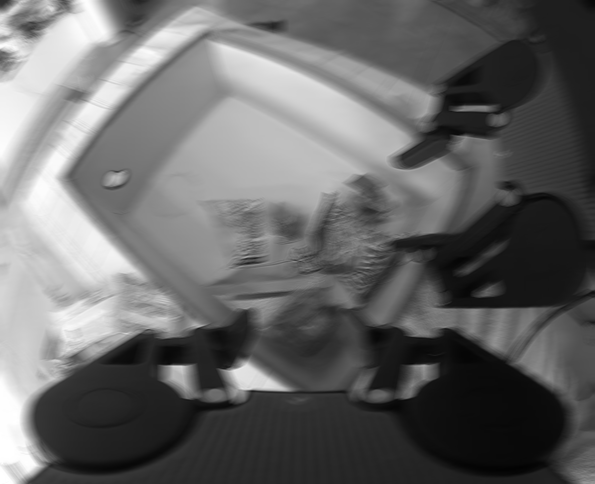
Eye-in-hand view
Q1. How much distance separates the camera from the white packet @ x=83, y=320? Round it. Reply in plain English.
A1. That's 10 in.

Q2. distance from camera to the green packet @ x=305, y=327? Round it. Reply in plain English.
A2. Roughly 9 in.

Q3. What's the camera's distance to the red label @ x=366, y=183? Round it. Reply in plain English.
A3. Depth: 10 in.

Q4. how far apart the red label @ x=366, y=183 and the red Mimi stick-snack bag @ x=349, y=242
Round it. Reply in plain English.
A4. 3 in

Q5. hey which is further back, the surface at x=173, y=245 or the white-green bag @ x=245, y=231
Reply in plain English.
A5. The surface at x=173, y=245, by depth.

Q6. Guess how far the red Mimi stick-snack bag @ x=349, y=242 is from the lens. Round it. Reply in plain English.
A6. Close to 9 in.

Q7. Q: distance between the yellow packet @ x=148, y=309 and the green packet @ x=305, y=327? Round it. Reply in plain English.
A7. roughly 7 in

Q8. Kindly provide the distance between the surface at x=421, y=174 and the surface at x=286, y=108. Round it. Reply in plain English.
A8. About 7 in apart.

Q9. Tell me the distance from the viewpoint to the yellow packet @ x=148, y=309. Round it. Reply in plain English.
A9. It's 10 in away.

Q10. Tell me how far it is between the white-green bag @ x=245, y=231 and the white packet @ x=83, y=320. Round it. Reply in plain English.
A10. I get 10 in.

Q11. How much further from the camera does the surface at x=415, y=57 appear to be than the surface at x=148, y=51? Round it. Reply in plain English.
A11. 21 in behind.

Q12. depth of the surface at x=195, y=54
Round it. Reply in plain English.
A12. 9 in from the camera.

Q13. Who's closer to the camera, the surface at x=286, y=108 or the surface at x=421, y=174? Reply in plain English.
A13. the surface at x=421, y=174

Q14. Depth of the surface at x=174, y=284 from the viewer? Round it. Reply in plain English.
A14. 8 in or so.

